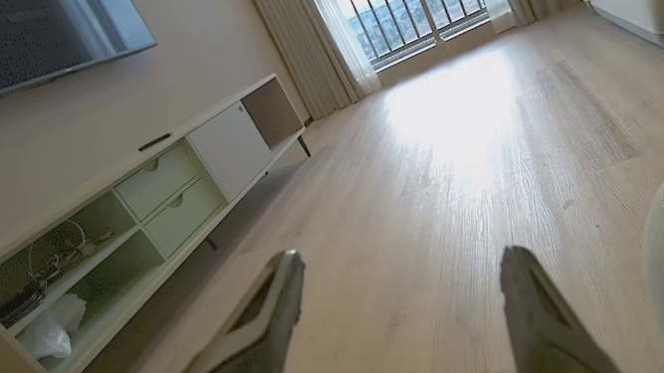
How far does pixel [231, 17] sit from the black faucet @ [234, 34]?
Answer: I don't see any black faucet in this image.
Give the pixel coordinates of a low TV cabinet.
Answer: [90, 243]
